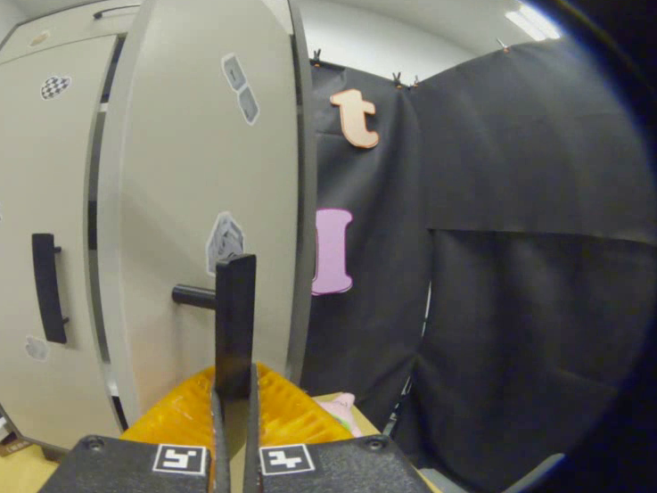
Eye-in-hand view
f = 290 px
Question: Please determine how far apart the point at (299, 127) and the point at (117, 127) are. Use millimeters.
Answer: about 262 mm

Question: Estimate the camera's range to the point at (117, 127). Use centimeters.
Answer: about 8.2 cm

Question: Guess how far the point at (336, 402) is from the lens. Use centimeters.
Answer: about 69.4 cm

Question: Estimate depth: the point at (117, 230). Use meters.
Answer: about 0.085 m

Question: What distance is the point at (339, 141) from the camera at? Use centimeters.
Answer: about 95.1 cm

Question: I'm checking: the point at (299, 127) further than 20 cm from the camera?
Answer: yep

